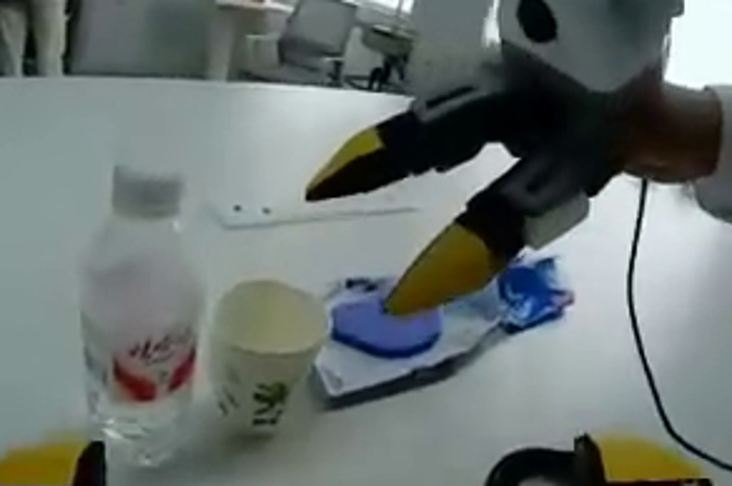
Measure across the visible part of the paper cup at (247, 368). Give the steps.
Actual span ≈ 9.1 cm
Edge pixels: (223, 414), (291, 285)
Apparent span = √((291 − 223)² + (414 − 285)²) = 146 px
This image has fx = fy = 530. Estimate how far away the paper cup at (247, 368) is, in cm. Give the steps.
Distance = focal length × actual span / apparent span = 530 × 9.1 / 146 = 33.0 cm
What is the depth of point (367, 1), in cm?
371.6
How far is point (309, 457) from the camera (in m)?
0.307
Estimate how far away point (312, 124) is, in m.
0.978
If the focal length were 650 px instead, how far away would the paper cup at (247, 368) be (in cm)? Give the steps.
Distance = focal length × actual span / apparent span = 650 × 9.1 / 146 = 40.5 cm
